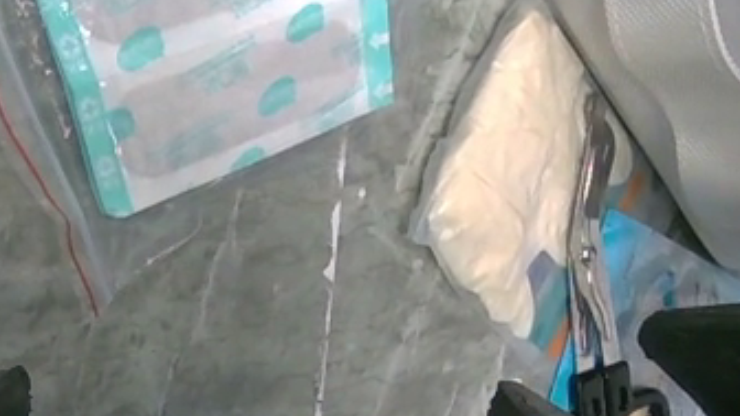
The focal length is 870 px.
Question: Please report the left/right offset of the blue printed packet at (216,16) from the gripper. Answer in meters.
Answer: 0.012 m left

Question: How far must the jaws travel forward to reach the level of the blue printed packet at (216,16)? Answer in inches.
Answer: 3.7 in

